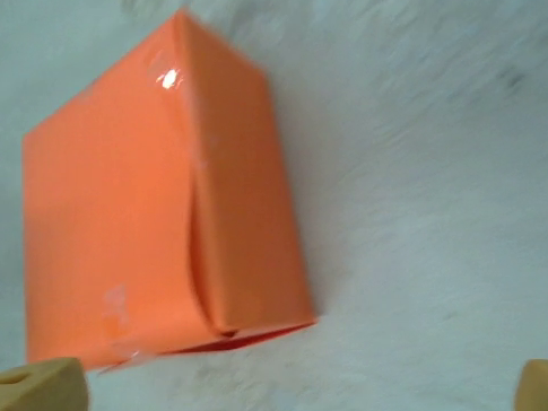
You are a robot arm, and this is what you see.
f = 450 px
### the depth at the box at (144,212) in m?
0.204 m.

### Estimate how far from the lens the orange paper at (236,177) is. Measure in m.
0.209 m or so.

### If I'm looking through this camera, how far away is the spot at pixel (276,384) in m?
It's roughly 0.236 m from the lens.

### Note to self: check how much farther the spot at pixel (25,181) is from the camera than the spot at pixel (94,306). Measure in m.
Depth difference is 0.068 m.

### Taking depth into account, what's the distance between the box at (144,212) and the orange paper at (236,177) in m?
Approximately 0.045 m.

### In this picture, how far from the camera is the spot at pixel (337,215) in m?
Somewhere near 0.230 m.

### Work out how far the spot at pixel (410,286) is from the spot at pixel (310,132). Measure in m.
roughly 0.101 m

